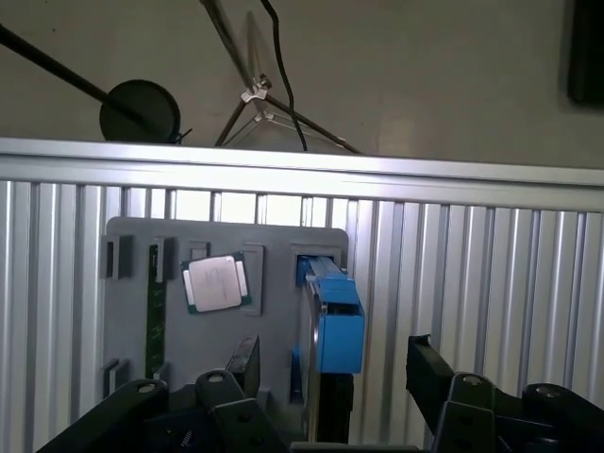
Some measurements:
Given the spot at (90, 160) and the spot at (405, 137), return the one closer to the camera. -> The spot at (90, 160) is closest.
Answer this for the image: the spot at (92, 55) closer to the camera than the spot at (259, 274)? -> no
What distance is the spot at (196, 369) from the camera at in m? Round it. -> The depth is 0.31 m.
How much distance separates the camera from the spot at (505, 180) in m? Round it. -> Approximately 0.34 m.
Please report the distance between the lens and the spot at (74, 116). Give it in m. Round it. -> 1.09 m, roughly.
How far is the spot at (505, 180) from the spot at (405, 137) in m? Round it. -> Around 0.82 m, point to point.
